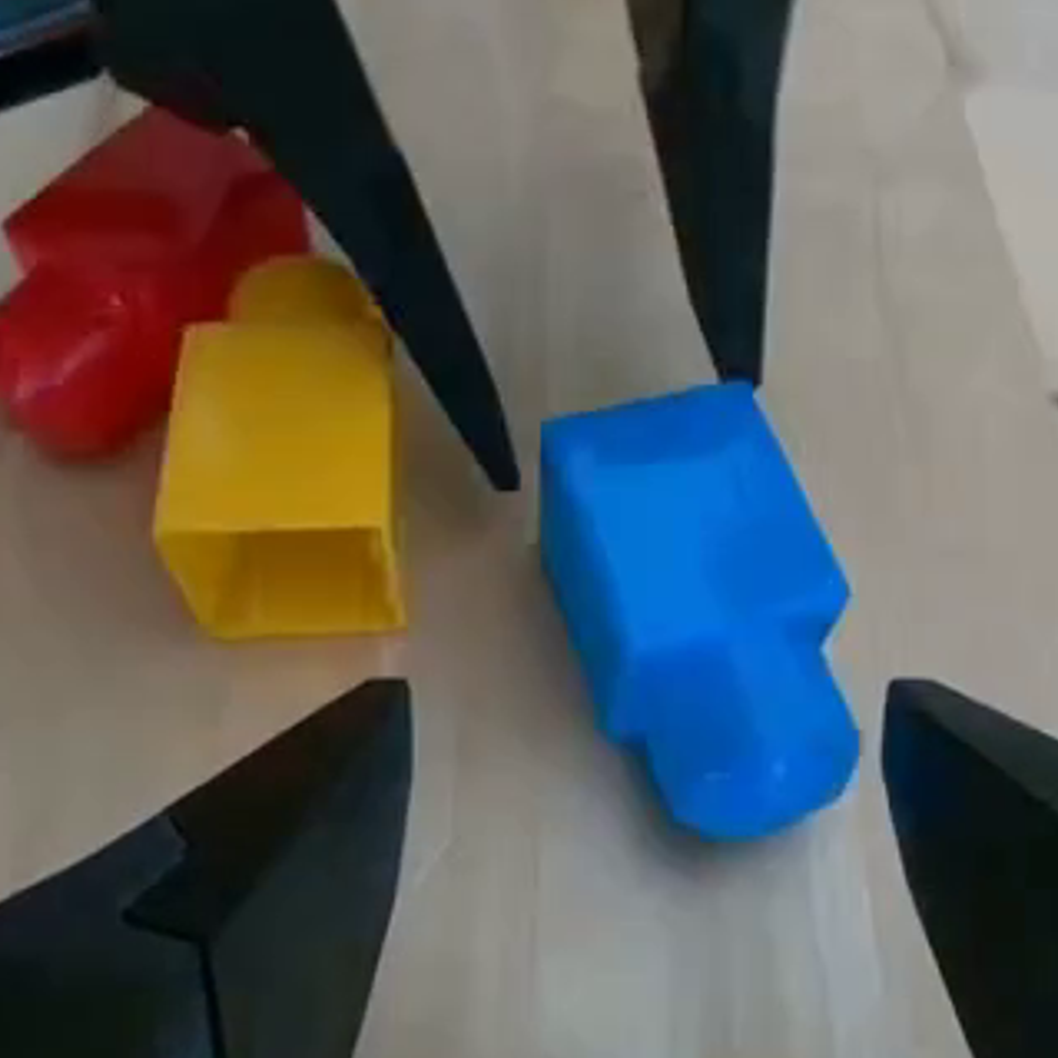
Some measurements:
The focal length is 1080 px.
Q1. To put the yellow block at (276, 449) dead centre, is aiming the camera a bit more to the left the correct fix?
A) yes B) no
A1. A

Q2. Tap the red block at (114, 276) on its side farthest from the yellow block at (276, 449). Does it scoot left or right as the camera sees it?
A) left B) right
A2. B

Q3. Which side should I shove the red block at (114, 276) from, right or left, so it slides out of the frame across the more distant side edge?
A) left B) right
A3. A

